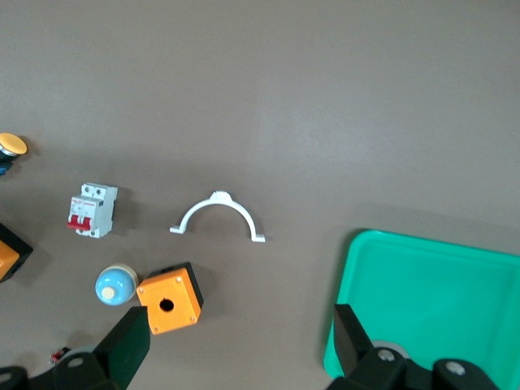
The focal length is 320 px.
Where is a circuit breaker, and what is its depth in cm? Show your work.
Position in the image: (91, 213)
Edge pixels: (70, 206), (112, 213)
Span in the image = √((112 − 70)² + (213 − 206)²) = 43 px
Actual span ≈ 6.2 cm
Distance from the camera = focal length × actual span ÷ span in the image = 320 × 6.2 ÷ 43 = 46.1 cm
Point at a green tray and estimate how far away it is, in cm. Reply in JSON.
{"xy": [443, 300], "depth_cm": 53.4}
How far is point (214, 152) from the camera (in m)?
0.500
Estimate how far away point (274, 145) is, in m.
0.498
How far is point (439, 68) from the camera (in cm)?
48.3
